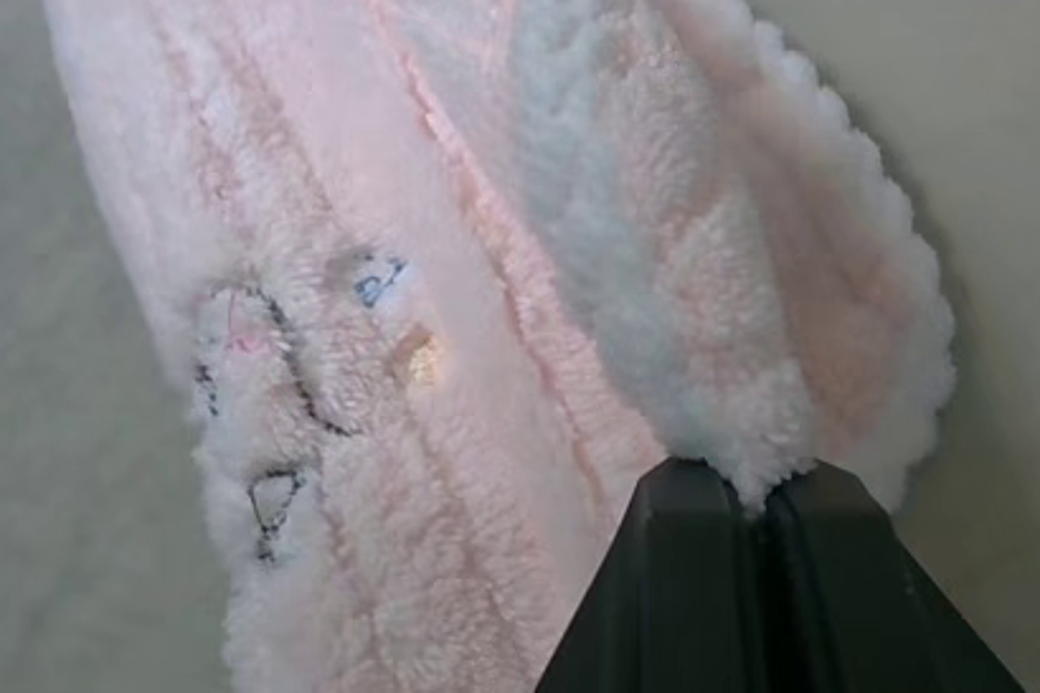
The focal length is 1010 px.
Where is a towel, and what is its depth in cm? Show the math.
Pixel: (493, 222)
Opposite edges: (173, 382), (903, 195)
Span in pixels = √((903 − 173)² + (382 − 195)²) = 754 px
Real span ≈ 10.4 cm
Distance from the camera = focal length × real span / span in pixels = 1010 × 10.4 / 754 = 13.9 cm
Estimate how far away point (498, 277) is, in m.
0.128
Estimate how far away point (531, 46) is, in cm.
11.6
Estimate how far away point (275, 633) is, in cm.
11.7
